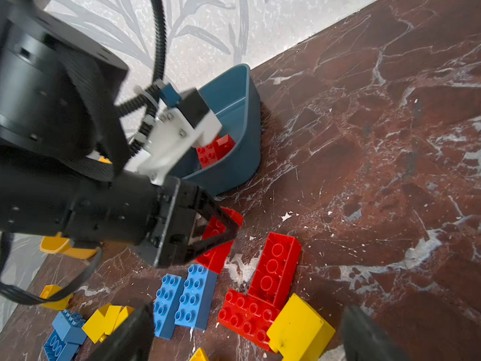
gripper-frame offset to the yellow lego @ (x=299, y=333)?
44 millimeters to the right, 94 millimeters down and 52 millimeters forward, relative to the hand.
